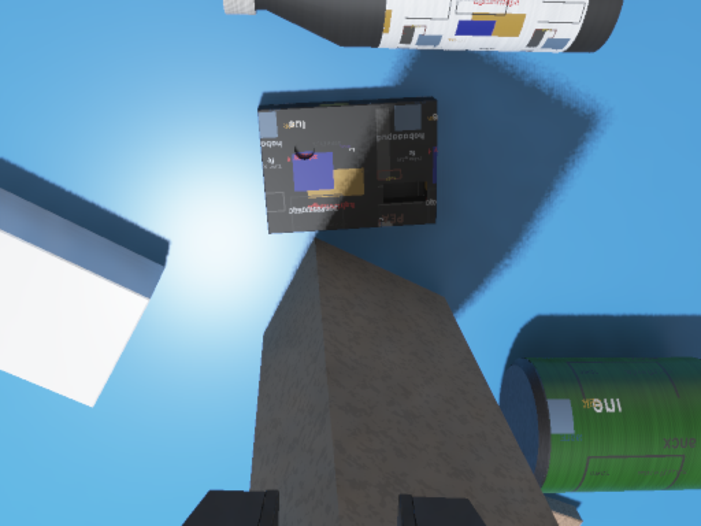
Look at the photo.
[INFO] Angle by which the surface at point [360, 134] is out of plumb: 90 deg
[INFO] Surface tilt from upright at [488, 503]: 0 deg
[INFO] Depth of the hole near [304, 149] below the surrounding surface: 0.4 cm
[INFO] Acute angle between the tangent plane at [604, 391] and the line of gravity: 28 deg
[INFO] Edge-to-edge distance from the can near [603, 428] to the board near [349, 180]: 9.4 cm
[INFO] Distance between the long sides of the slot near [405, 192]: 1.1 cm
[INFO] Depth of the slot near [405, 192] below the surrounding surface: 1.0 cm
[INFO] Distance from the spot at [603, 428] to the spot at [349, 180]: 18.1 cm
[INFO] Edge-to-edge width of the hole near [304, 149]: 1.0 cm
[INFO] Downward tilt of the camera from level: 68 deg
